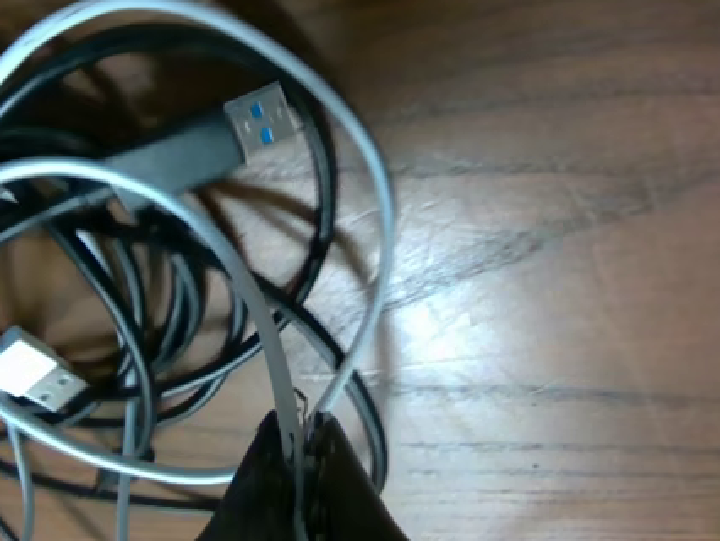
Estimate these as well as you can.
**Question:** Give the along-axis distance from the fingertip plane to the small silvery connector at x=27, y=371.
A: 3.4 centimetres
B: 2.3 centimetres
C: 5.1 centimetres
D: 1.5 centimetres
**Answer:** C

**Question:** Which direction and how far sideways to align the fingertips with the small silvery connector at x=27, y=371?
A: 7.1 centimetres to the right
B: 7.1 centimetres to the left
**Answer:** B

